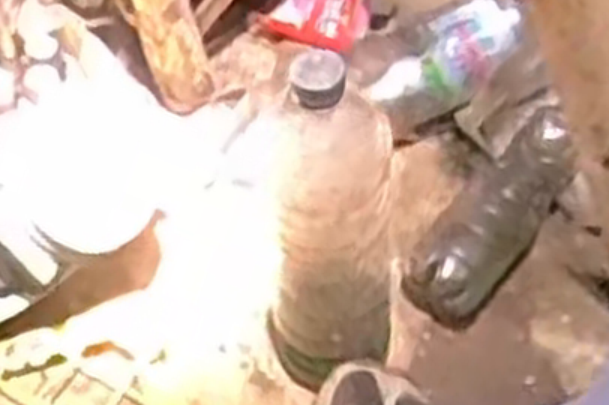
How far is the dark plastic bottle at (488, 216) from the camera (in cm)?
94.3
